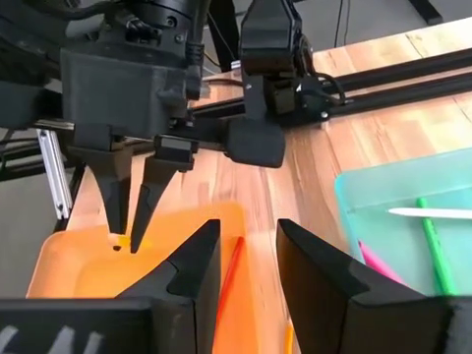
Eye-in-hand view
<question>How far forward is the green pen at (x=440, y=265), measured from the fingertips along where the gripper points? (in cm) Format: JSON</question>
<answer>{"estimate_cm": 17.8}</answer>
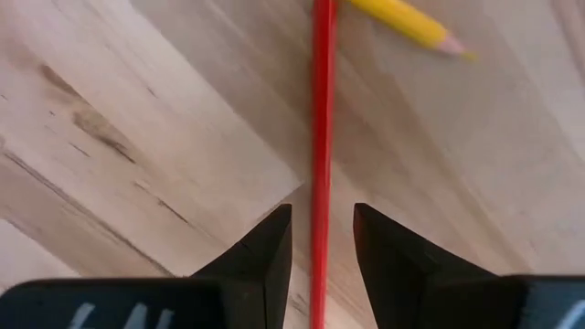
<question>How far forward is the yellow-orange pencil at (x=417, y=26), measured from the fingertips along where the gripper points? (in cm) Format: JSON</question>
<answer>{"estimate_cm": 0.8}</answer>
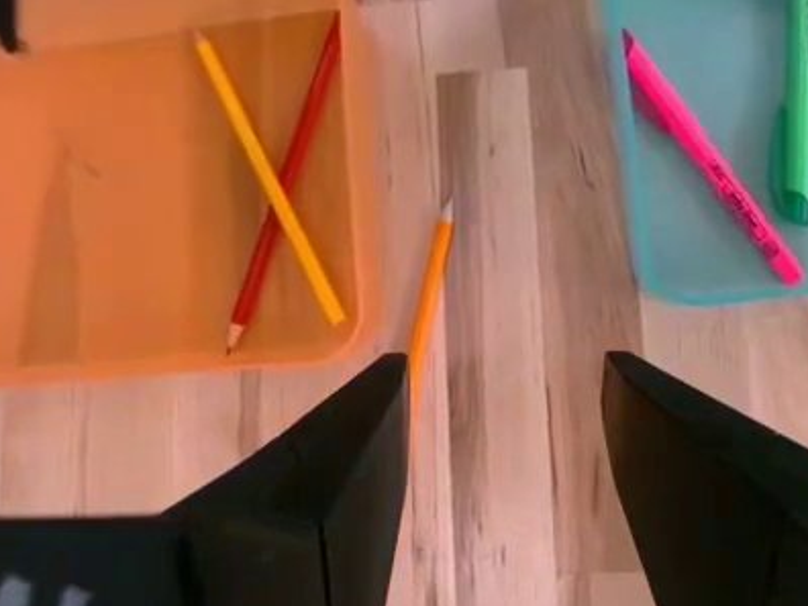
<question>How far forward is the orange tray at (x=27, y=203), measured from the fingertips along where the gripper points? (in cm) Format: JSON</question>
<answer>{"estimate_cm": 23.1}</answer>
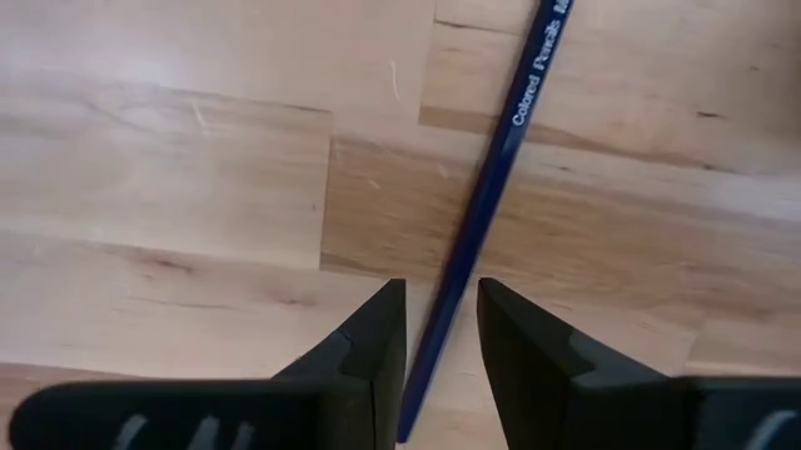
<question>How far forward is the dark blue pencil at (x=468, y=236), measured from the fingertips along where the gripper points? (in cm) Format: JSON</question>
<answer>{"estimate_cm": 0.9}</answer>
